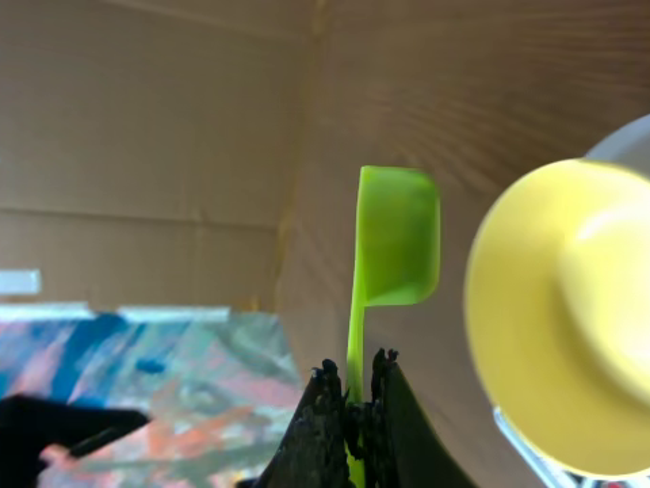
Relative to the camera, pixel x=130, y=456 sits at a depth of 1.091 m.
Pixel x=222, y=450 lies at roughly 1.160 m from the camera.
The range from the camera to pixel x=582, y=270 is 0.204 m.
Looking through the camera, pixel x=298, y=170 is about 0.893 m away.
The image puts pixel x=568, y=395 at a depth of 0.196 m.
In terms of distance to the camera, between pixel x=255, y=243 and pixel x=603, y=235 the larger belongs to pixel x=255, y=243.
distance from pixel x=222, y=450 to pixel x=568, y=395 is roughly 1.137 m
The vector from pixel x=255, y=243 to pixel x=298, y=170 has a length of 0.195 m.
